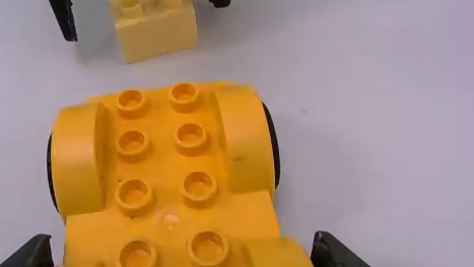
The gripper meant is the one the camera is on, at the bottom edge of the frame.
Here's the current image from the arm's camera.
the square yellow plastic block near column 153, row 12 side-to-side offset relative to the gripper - Left by 1.3 centimeters.
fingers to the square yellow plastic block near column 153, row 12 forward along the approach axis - 9.0 centimeters.
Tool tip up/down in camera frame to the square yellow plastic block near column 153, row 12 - Up.
